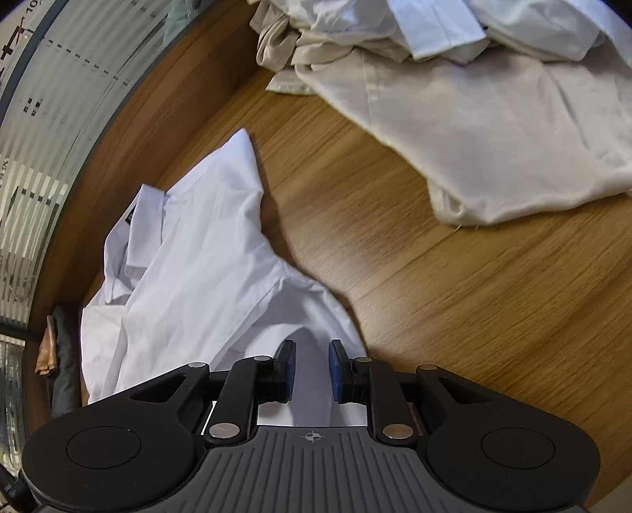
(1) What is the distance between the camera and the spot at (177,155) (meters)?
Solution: The spot at (177,155) sits about 0.420 m away.
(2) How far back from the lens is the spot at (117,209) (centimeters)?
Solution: Approximately 45.6 cm.
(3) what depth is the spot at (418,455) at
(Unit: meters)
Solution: The camera is 0.050 m from the spot at (418,455).
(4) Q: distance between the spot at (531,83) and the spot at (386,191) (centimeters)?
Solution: Around 14.7 cm.
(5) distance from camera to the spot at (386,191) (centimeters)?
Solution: Somewhere near 19.3 cm.
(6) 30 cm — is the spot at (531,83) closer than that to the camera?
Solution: yep
